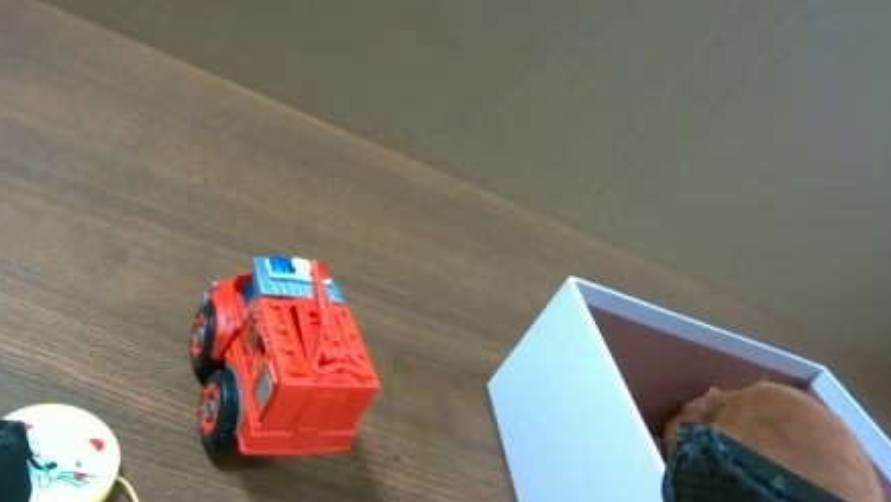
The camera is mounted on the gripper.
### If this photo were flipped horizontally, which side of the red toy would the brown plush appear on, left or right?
Left

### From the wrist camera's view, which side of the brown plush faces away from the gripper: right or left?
Right

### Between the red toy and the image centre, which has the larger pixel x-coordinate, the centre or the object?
The centre

